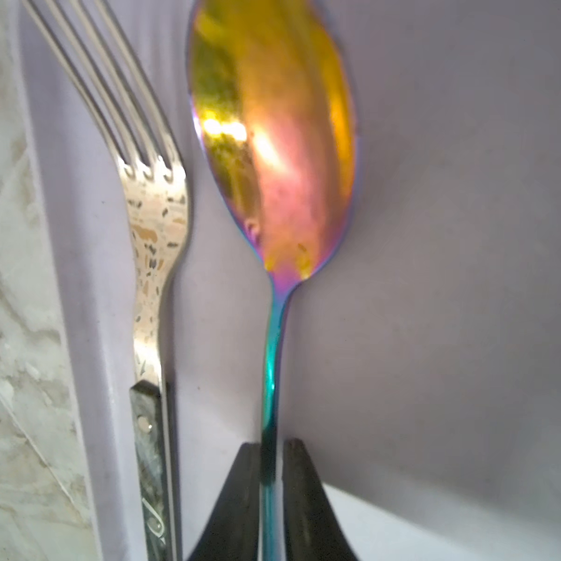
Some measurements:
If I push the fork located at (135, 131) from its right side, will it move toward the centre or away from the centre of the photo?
away from the centre
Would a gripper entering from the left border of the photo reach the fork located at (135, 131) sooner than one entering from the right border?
yes
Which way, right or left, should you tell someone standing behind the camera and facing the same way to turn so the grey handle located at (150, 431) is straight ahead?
left
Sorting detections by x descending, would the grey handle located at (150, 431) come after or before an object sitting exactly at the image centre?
after
